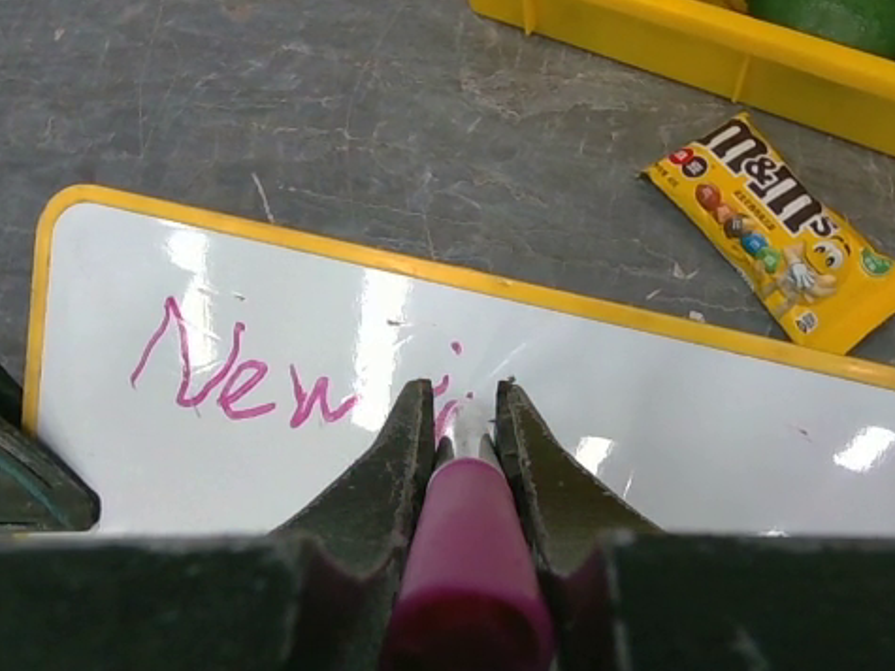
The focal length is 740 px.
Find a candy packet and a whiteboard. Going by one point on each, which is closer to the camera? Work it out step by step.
Candy packet: at (811, 266), depth ≈ 33.5 cm
Whiteboard: at (221, 359), depth ≈ 23.6 cm
Compare the depths: 23.6 < 33.5
Closer: whiteboard
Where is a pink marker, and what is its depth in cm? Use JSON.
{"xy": [468, 647], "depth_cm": 6.4}
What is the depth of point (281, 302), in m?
0.23
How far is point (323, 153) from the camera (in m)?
0.42
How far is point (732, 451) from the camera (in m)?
0.20
